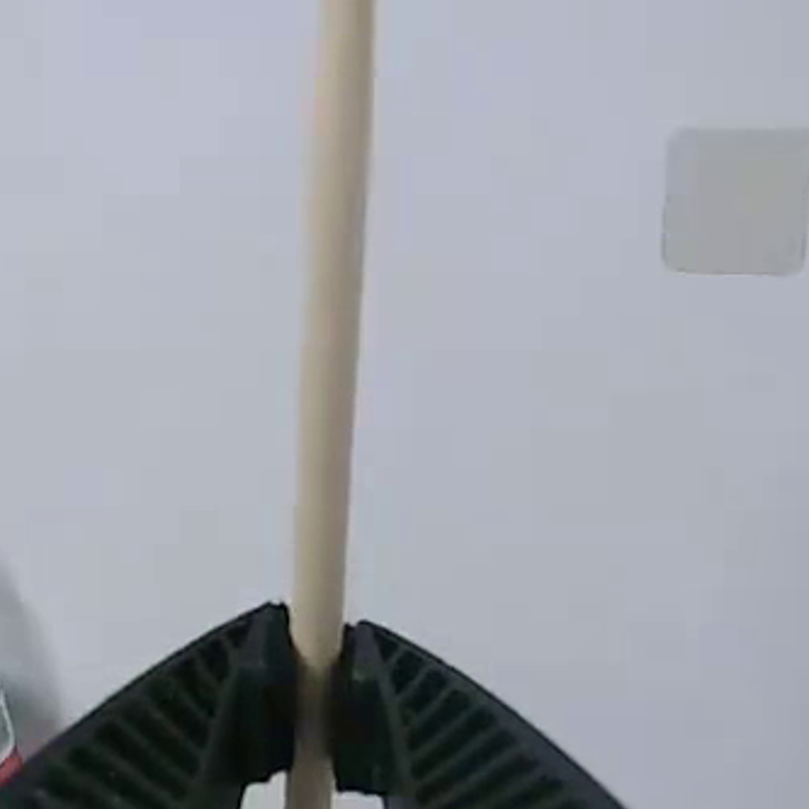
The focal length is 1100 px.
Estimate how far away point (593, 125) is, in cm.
43.3
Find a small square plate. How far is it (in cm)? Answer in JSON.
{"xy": [739, 202], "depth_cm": 42.7}
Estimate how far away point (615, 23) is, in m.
0.42
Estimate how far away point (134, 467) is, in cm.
55.4
